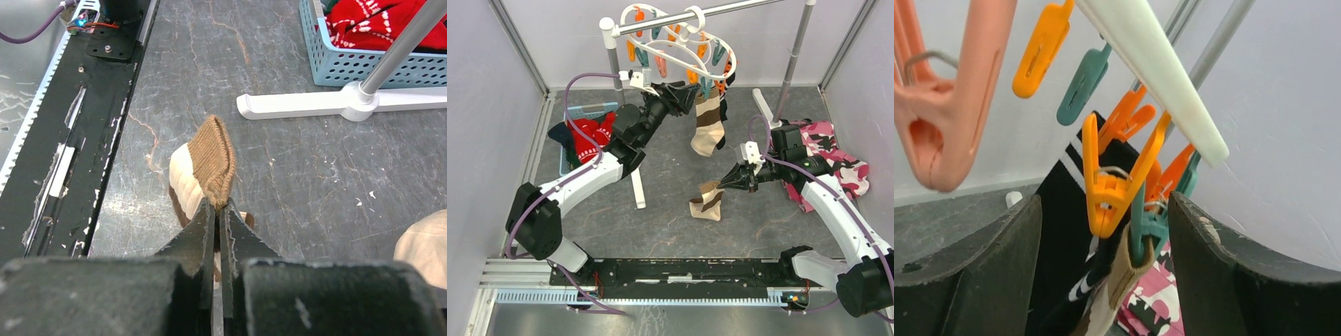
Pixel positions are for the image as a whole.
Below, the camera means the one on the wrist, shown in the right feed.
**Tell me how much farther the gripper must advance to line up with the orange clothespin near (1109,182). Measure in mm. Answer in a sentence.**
The remaining forward travel before the fingers are even with the orange clothespin near (1109,182) is 10 millimetres.

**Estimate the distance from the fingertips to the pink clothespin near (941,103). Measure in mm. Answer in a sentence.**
Distance from the claw tips to the pink clothespin near (941,103) is estimated at 86 millimetres.

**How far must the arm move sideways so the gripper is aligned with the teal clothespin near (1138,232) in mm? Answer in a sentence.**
For the fingers to line up with the teal clothespin near (1138,232), the hand should shift 17 millimetres right.

